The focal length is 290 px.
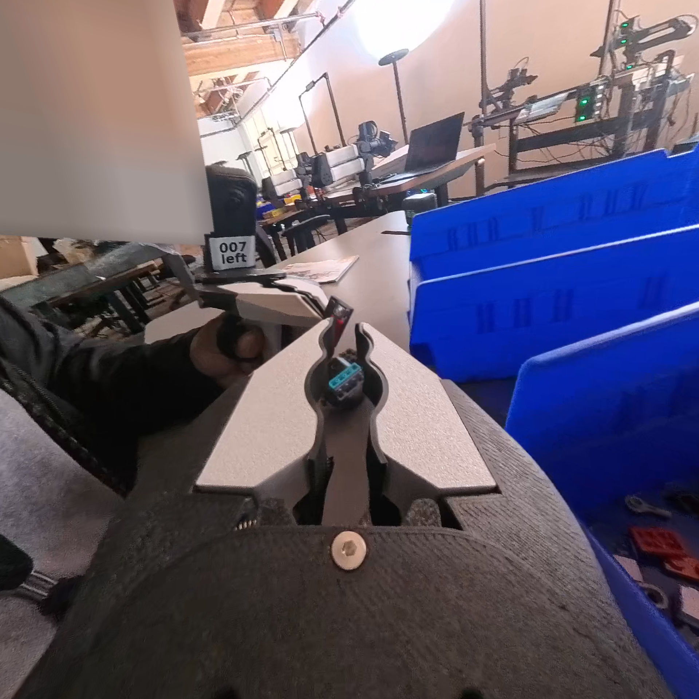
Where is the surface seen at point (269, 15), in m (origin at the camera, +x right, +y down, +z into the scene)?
(-1.216, -5.105, 4.482)

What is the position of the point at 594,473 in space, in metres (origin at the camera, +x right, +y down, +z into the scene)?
(0.115, 0.058, 0.138)

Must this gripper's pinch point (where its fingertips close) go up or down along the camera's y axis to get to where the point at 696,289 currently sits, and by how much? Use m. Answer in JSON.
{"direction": "up", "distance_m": 0.020}

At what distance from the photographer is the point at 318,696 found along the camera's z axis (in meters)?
0.04

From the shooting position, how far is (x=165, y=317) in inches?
26.08

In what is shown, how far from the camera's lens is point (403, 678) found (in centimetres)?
3.8

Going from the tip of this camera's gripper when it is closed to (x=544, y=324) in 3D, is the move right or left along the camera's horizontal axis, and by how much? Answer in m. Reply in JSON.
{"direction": "right", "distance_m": 0.135}

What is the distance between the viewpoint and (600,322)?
0.19 metres

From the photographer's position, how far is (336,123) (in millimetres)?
4343

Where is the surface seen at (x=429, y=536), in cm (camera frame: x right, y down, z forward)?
(1.4, 3.4, 5.3)

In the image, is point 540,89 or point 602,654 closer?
point 602,654

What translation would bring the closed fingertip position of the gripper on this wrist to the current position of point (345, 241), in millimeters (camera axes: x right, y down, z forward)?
(-10, -275, 631)

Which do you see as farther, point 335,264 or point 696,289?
point 335,264

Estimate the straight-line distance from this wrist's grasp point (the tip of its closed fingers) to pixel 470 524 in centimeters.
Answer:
11.0

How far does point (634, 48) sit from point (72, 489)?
135.94 inches

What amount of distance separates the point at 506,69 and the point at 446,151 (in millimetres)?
2646

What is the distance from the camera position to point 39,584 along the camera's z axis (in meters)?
0.15

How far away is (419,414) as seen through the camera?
0.273 feet

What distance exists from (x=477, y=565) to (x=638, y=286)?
0.21 metres

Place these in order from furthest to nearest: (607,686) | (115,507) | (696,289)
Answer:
(115,507) > (696,289) > (607,686)

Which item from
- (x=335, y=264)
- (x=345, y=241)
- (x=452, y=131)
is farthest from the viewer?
(x=452, y=131)

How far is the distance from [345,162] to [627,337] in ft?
4.99

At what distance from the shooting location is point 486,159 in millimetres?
3347

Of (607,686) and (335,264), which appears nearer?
(607,686)

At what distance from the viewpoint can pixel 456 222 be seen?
0.35 metres

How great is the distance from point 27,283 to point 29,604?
2.02 meters

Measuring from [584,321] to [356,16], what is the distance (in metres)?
5.76
